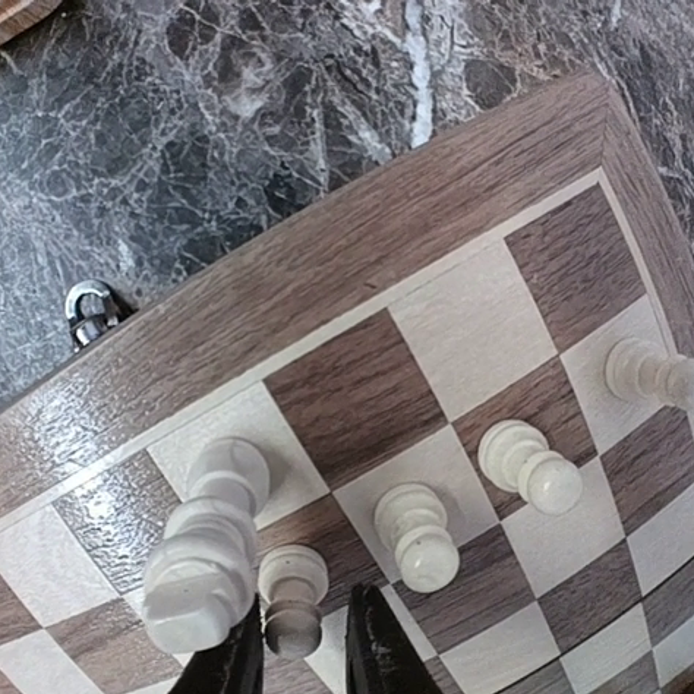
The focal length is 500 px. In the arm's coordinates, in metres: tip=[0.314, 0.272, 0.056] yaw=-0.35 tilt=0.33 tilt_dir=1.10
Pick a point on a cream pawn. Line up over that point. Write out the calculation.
Cream pawn: pixel (289, 586)
Where the gripper would land: (304, 607)
Offset right in the image ≈ -0.004 m
Offset up in the image ≈ 0.001 m
Image right, in the arm's axes = (cos(yaw), sin(yaw)) = (cos(-0.35), sin(-0.35)) = (0.939, -0.343)
Image up, in the arm's axes = (-sin(yaw), cos(yaw)) = (0.343, 0.939)
Move = offset right × image right + offset up × image up = -0.004 × (0.939, -0.343) + 0.001 × (0.343, 0.939) = (-0.003, 0.002) m
Target = tip + move = (0.314, 0.272) + (-0.003, 0.002) = (0.311, 0.274) m
Length of the move = √((-0.003)² + 0.002²) = 0.004 m
Already lined up (within 0.02 m)? 0.004 < 0.02, so yes
